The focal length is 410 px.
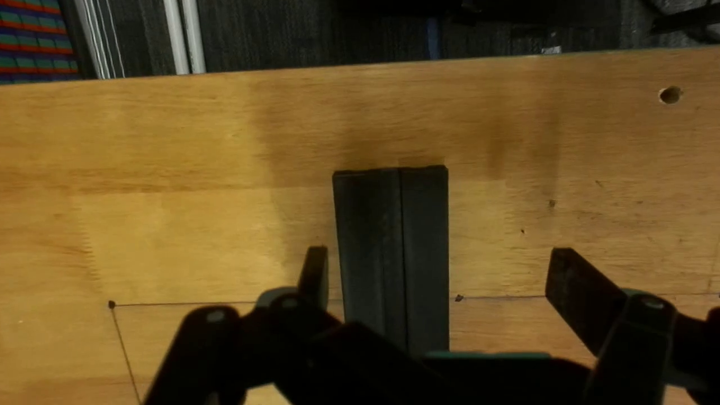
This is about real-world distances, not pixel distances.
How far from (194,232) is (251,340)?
17.3cm

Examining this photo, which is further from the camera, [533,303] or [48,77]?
[48,77]

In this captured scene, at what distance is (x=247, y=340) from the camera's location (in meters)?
0.108

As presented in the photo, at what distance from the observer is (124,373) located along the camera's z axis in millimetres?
297

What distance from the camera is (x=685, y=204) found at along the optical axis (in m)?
0.238

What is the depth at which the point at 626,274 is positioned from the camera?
0.825 ft

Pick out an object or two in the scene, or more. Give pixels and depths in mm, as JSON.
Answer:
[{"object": "black bar", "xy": [388, 253], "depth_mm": 240}]

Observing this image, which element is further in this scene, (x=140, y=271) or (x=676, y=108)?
(x=140, y=271)

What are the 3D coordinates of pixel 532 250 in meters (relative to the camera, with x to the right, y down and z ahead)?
(0.104, 0.028, 0.251)

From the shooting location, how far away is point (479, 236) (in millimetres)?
250

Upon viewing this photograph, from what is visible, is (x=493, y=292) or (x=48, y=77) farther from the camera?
(x=48, y=77)

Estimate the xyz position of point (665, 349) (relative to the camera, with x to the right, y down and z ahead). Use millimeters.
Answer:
(65, 31, 89)

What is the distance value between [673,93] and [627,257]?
96 millimetres

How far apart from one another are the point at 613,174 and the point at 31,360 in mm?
409

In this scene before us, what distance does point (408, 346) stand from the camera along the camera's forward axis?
0.256 meters

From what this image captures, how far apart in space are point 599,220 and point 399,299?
0.127m

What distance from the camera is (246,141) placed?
0.243 meters

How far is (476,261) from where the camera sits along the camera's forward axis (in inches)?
10.04
